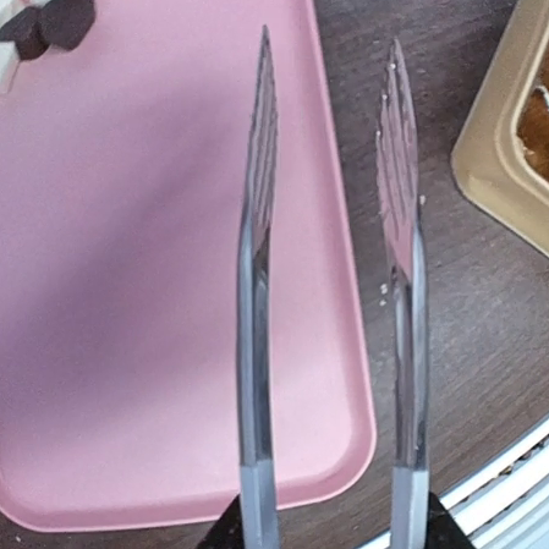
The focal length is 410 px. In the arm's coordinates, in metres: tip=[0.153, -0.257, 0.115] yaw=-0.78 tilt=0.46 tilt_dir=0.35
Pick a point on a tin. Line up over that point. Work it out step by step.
Tin: at (504, 166)
Spot straight below the gripper: (291, 404)
Offset right in the image ≈ 0.088 m
Offset up in the image ≈ 0.111 m
Image right, in the arm's axes = (cos(yaw), sin(yaw)) = (cos(-0.78), sin(-0.78)) = (0.711, -0.703)
Image up, in the arm's axes = (-sin(yaw), cos(yaw)) = (0.703, 0.711)
Move = offset right × image right + offset up × image up = 0.088 × (0.711, -0.703) + 0.111 × (0.703, 0.711) = (0.141, 0.017) m
Target = tip + move = (0.153, -0.257) + (0.141, 0.017) = (0.294, -0.240) m
Distance to move = √(0.141² + 0.017²) = 0.142 m
Lined up to begin with (within 0.02 m)? 0.142 ≥ 0.02, so no
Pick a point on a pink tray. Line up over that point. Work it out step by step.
Pink tray: at (113, 298)
Spot straight below the gripper: (291, 404)
Offset right in the image ≈ -0.086 m
Offset up in the image ≈ 0.051 m
Image right, in the arm's axes = (cos(yaw), sin(yaw)) = (cos(-0.78), sin(-0.78)) = (0.711, -0.703)
Image up, in the arm's axes = (-sin(yaw), cos(yaw)) = (0.703, 0.711)
Move = offset right × image right + offset up × image up = -0.086 × (0.711, -0.703) + 0.051 × (0.703, 0.711) = (-0.025, 0.097) m
Target = tip + move = (0.153, -0.257) + (-0.025, 0.097) = (0.128, -0.160) m
Distance to move = √((-0.025)² + 0.097²) = 0.100 m
Lined up to begin with (within 0.02 m)? 0.100 ≥ 0.02, so no
